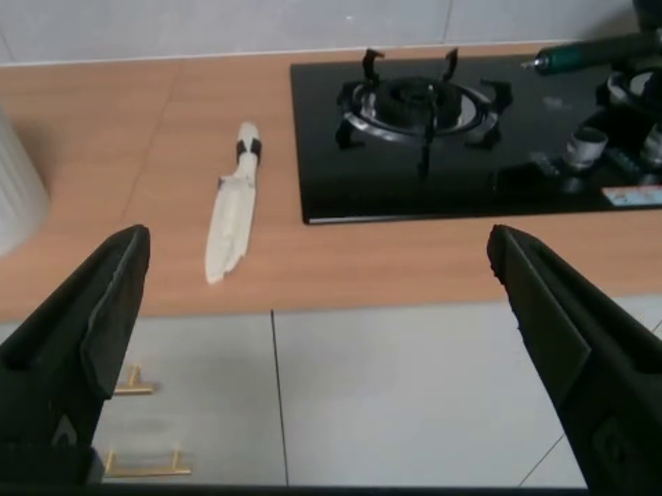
far object the spot at pixel x=99, y=86 vs the spot at pixel x=657, y=203 = spot at pixel x=99, y=86
the knife at pixel x=235, y=204 camera distance (centimetres) = 43
estimated 3D distance, the spot at pixel x=217, y=205 to the knife at pixel x=235, y=204 (centimetres) = 2
the spot at pixel x=435, y=58 range from camera (centimetres) = 70
distance from camera to the spot at pixel x=243, y=306 (centimetres) = 37
the spot at pixel x=446, y=380 to the spot at pixel x=127, y=218 depth separation (centimetres) = 9
estimated 3D distance, the spot at pixel x=446, y=380 to the spot at pixel x=99, y=86 (centimetres) = 65
range to the spot at pixel x=217, y=205 (centimetres) = 44
